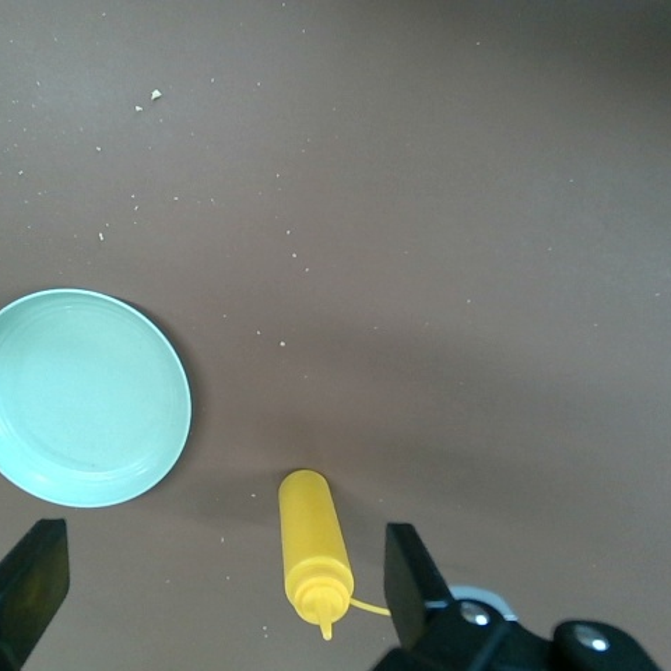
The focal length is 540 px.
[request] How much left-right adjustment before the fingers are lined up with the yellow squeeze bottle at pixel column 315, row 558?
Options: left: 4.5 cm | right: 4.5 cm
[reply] right: 4.5 cm
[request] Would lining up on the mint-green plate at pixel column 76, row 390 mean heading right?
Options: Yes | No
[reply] No
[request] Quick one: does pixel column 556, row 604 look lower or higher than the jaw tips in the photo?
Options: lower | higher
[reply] lower
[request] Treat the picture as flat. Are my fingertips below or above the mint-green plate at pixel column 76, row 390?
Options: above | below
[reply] below
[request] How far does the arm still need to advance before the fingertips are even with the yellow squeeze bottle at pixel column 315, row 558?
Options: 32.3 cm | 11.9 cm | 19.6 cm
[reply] 19.6 cm
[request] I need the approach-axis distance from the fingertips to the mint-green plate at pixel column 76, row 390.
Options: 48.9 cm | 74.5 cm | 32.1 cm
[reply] 32.1 cm
